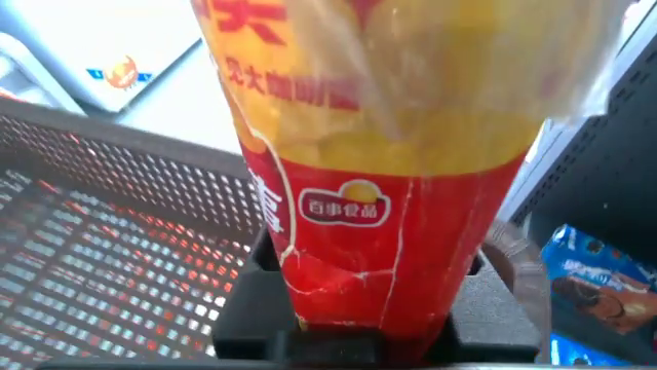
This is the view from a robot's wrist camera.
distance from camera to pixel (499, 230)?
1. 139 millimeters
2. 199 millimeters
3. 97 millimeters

2

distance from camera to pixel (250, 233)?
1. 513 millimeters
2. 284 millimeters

2

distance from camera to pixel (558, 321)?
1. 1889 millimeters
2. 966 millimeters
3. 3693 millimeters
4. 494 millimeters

4

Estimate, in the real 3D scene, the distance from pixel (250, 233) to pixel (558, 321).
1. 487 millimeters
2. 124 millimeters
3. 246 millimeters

1

